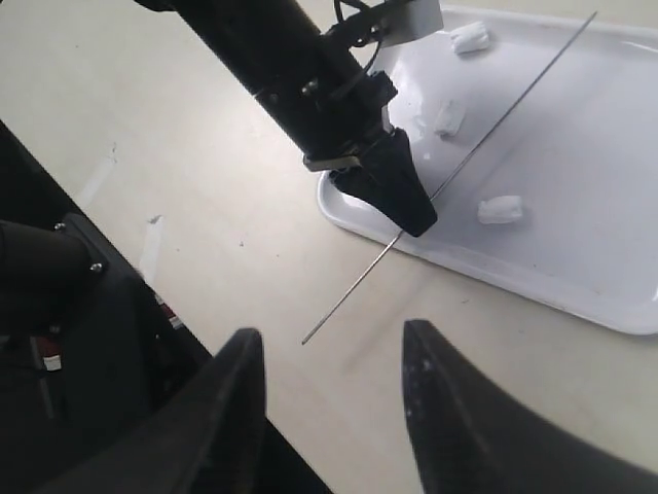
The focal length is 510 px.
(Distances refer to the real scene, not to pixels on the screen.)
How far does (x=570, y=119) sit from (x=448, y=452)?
334 millimetres

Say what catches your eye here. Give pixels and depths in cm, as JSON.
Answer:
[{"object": "tray", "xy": [587, 205], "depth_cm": 34.0}]

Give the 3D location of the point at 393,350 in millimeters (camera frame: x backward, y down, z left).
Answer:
(-370, 91, -48)

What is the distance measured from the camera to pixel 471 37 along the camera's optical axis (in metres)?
0.40

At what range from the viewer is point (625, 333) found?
313mm

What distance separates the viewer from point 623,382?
1.009ft

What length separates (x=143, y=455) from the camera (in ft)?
0.22

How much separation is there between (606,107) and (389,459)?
0.28 m

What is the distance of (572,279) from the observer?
332 millimetres

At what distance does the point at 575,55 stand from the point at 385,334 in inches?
9.66

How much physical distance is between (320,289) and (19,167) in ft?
1.42

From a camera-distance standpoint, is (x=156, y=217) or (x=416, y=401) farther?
(x=156, y=217)

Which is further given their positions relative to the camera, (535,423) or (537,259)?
(537,259)

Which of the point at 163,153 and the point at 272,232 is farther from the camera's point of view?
the point at 163,153

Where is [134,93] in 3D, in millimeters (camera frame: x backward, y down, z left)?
(-559, -146, 212)

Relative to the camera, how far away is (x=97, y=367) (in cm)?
47.7

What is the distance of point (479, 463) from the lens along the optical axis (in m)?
0.07

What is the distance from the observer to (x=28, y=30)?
0.68m
